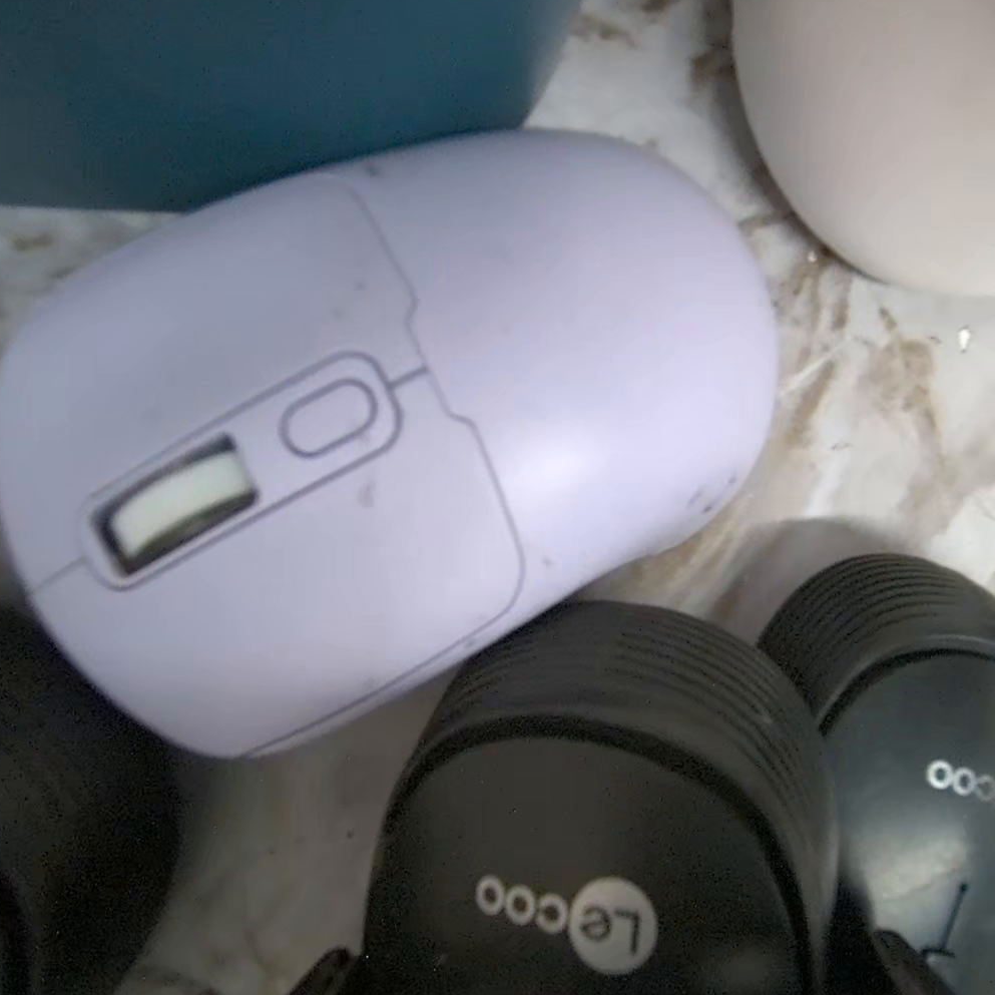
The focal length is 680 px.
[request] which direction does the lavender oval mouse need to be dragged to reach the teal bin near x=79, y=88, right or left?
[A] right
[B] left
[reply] B
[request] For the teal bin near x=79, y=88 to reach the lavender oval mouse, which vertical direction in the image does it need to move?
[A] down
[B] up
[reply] A
